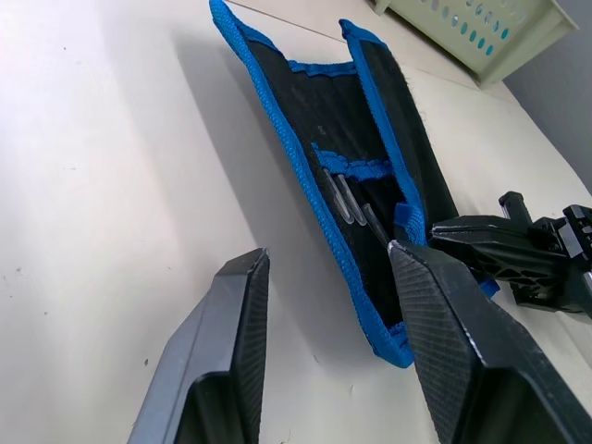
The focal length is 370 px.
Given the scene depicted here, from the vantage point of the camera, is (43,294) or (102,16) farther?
(102,16)

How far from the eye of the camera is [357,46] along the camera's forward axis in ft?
0.69

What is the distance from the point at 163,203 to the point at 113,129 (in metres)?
0.04

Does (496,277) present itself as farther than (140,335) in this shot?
Yes

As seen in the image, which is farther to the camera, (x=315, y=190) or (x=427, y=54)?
(x=427, y=54)

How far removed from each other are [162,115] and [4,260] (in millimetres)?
86

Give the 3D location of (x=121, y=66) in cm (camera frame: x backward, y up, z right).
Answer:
(-16.2, 6.9, -7.8)

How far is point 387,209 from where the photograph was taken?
7.43 inches

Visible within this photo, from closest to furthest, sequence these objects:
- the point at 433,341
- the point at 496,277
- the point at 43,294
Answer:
the point at 433,341 → the point at 43,294 → the point at 496,277

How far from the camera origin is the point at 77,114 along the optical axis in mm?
136

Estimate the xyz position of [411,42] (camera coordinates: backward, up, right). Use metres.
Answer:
(-0.454, 0.224, 0.143)

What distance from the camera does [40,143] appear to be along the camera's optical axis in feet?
0.40

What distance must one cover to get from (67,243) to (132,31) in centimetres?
12.1

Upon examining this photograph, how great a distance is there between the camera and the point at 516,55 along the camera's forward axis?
49.3cm

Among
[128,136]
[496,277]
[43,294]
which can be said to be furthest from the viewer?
[496,277]

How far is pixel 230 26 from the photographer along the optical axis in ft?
0.54

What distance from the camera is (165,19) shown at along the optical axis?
0.20 metres

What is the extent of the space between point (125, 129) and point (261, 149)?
64 millimetres

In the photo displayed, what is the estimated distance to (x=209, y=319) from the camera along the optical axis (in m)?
0.07

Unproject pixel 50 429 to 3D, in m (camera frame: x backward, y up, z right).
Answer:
(-0.087, -0.050, -0.059)

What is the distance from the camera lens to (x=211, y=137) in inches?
6.67

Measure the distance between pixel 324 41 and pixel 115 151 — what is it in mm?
228

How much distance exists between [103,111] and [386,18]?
0.41 m
